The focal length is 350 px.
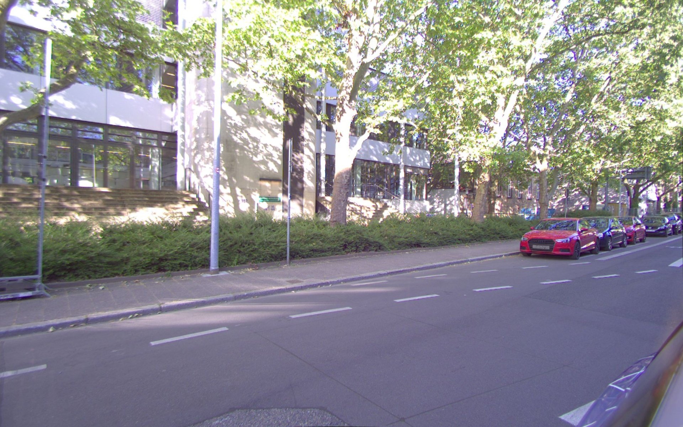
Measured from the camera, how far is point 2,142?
24.1 m

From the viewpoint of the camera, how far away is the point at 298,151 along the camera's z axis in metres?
19.2

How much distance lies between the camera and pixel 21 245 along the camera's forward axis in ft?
21.4

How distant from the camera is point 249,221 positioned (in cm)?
1030

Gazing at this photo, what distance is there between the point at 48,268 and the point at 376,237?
855cm

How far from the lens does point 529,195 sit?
55787 mm

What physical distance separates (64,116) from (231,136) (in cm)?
779

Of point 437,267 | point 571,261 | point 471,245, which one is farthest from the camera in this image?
point 471,245

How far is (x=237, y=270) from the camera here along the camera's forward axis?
8.36 metres

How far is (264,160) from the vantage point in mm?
17860

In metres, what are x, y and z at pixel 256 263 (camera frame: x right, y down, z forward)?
(-2.00, 1.27, 8.74)

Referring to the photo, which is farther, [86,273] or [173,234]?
[173,234]

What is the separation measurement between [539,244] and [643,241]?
476 inches

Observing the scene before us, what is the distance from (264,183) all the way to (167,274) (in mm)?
10711

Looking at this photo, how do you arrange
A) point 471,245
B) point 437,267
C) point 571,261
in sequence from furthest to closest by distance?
1. point 471,245
2. point 571,261
3. point 437,267

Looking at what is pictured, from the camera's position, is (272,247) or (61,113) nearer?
(272,247)

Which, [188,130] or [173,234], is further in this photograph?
[188,130]

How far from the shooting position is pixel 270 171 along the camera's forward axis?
1810 centimetres

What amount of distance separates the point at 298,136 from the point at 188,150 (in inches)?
223

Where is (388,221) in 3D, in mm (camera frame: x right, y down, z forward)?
(2045, 461, 14089)

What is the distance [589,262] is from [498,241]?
5.49m

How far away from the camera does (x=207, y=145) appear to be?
16.5 metres

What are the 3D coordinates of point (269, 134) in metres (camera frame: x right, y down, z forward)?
(-3.46, -3.69, 18.01)
